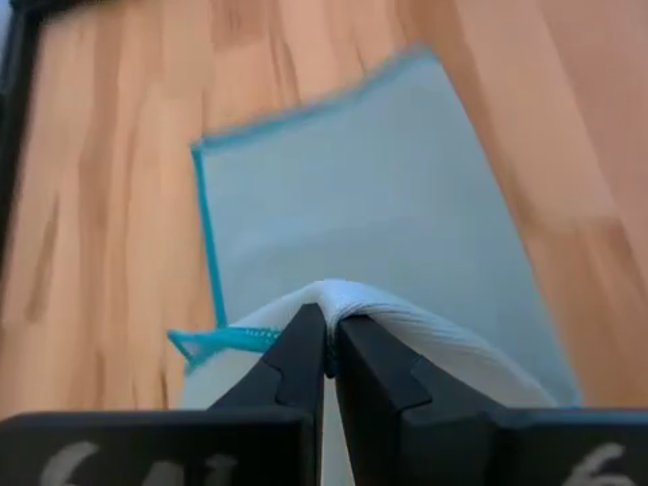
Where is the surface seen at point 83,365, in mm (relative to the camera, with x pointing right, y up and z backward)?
(-157, -79, -269)

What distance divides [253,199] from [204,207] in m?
0.035

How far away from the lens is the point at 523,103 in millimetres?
258

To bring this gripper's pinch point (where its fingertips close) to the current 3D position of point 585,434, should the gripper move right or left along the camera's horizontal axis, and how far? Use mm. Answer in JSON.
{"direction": "right", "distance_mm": 21}

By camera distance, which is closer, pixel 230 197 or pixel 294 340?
pixel 294 340

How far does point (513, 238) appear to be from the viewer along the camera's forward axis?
0.234 metres

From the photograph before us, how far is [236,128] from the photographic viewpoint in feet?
0.987

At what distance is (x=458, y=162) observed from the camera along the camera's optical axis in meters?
0.255

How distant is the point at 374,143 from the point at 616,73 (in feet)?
0.436

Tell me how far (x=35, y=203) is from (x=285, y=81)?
0.218 metres

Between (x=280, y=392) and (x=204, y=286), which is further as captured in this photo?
(x=204, y=286)

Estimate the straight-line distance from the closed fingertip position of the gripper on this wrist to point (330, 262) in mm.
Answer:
144

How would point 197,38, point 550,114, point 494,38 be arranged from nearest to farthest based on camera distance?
1. point 550,114
2. point 494,38
3. point 197,38

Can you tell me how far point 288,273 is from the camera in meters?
0.256

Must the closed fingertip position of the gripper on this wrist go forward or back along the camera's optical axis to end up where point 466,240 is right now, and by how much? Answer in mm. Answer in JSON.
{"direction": "forward", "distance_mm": 130}

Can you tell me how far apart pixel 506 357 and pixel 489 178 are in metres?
0.095

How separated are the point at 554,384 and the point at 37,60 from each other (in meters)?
0.477

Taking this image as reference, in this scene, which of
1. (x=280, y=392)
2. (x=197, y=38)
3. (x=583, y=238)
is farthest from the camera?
(x=197, y=38)

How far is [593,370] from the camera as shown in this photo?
0.207 m

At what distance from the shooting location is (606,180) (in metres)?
0.234

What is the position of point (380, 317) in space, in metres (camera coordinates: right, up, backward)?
(0.013, -0.017, -0.103)

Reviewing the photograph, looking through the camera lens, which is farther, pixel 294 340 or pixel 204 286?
pixel 204 286

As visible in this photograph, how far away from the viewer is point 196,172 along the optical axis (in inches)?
11.72

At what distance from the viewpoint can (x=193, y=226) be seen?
28.4cm

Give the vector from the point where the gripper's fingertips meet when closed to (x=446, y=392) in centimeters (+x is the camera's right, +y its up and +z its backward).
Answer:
(1.7, -0.1, 4.6)

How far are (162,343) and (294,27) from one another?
0.787ft

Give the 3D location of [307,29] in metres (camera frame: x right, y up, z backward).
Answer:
(-0.013, 0.155, -0.316)
